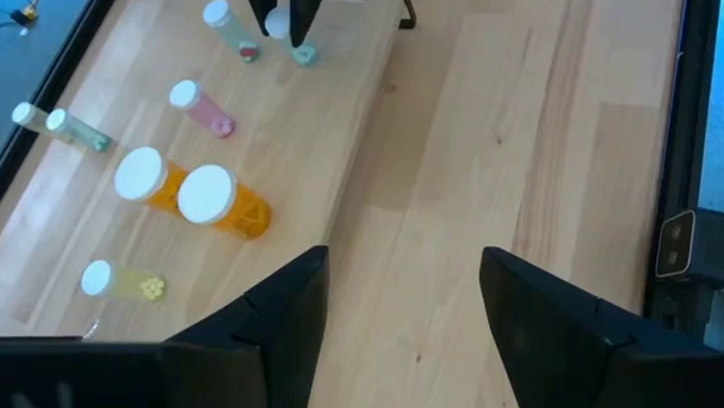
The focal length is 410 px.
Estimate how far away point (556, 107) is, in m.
0.365
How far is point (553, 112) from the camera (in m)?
0.364
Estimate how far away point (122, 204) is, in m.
0.463
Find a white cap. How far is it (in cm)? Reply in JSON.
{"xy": [206, 196], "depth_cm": 29.5}
